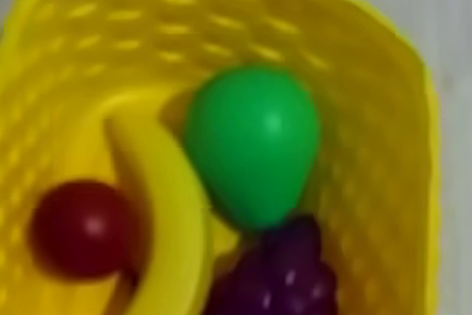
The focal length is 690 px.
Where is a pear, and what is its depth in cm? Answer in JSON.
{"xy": [253, 143], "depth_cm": 32.7}
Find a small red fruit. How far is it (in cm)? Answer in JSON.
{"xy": [84, 228], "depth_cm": 31.5}
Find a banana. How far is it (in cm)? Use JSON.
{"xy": [164, 250], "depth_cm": 31.6}
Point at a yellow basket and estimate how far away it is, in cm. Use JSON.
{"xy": [383, 134], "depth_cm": 31.3}
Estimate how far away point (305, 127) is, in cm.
33.5
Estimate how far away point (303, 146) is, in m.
0.34
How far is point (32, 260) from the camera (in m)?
0.32
